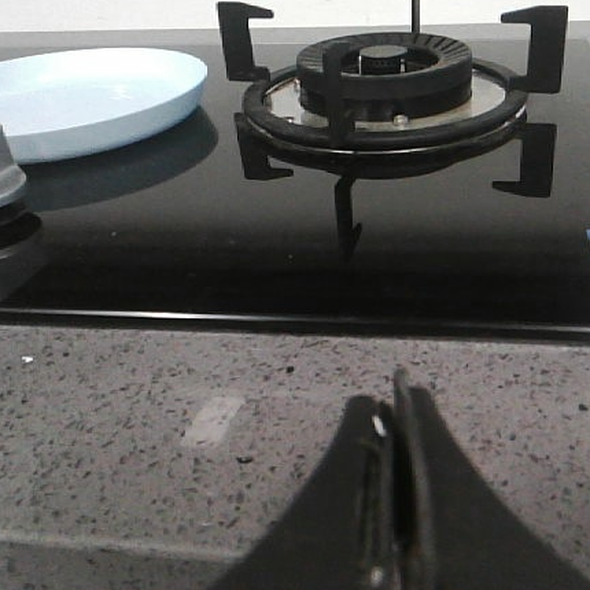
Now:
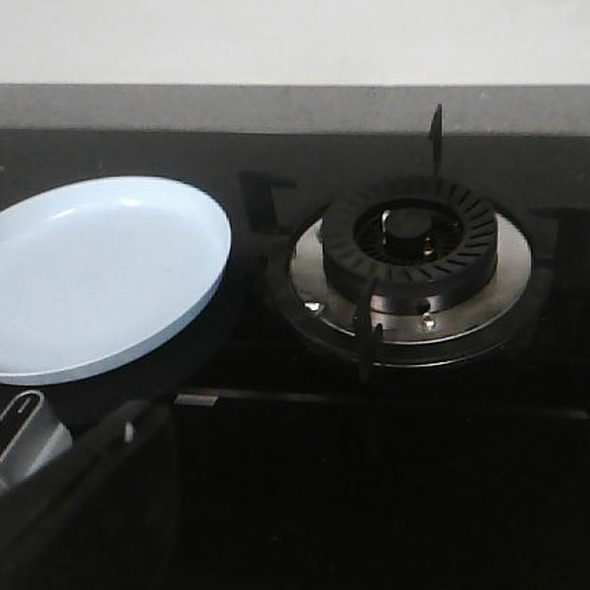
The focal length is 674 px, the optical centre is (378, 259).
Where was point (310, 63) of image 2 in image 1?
[297, 5]
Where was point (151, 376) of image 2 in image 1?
[118, 163]
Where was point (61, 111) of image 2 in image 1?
[53, 42]
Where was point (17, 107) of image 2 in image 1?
[11, 41]
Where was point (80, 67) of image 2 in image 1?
[76, 13]
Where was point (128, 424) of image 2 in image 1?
on the gripper
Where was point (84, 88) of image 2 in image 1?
[78, 31]
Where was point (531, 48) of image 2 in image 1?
out of view
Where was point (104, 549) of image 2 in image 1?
on the gripper
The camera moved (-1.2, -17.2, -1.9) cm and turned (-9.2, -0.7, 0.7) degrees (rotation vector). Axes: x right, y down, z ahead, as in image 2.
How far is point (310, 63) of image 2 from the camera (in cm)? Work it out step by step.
Same point in image 1: (297, 5)
Lens distortion: small
Corrected for the turn = (297, 5) rotated by (9.2, 0.7, -0.7) degrees = (295, -126)
Disparity in y = -126 - 63 = -189 px
Pixels from centre = -126 - 259 = -385 px
Depth = (focal length * move down - pixels from centre * move ahead) / disparity = (674 * (-17.2) - (-385) * (-1.9)) / (-189) = (-11592.8 - 731.5) / (-189) = -12324.3 / (-189) = 65.2 cm
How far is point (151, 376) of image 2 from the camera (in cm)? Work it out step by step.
Same point in image 1: (118, 163)
Lens distortion: small
Corrected for the turn = (118, 163) rotated by (9.2, 0.7, -0.7) degrees = (116, 53)
Disparity in y = 53 - 376 = -323 px
Pixels from centre = 53 - 259 = -206 px
Depth = (focal length * move down - pixels from centre * move ahead) / disparity = (674 * (-17.2) - (-206) * (-1.9)) / (-323) = (-11592.8 - 391.4) / (-323) = -11984.2 / (-323) = 37.1 cm
